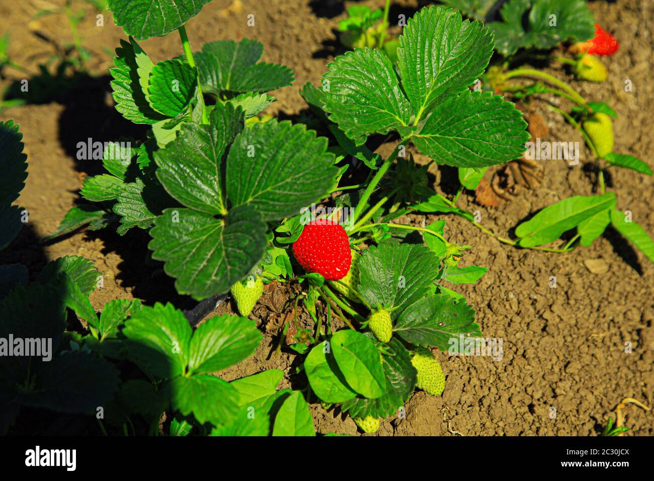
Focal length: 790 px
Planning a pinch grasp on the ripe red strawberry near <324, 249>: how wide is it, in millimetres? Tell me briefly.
32 millimeters wide.

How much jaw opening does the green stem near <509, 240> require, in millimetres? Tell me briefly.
roughly 3 millimeters

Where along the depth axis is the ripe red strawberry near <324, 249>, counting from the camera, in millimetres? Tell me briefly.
Somewhere near 390 millimeters.

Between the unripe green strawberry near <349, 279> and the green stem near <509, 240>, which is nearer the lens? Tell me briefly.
That would be the unripe green strawberry.

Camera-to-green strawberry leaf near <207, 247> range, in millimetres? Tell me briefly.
Estimated at 351 millimeters.

